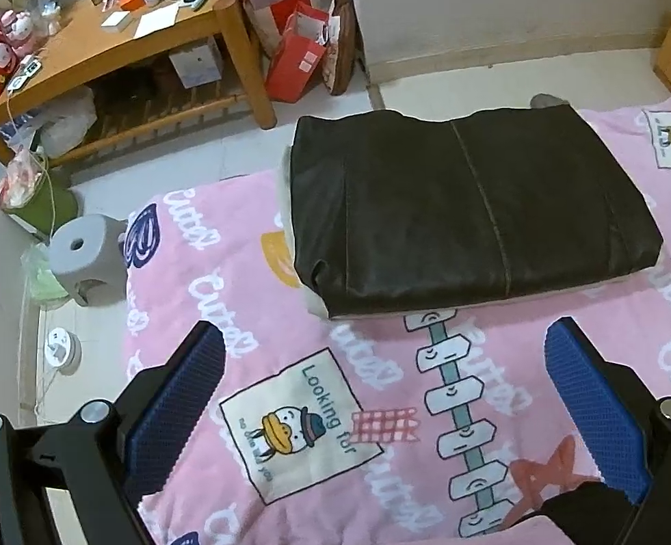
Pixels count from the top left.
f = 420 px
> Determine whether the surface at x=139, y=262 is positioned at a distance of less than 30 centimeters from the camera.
No.
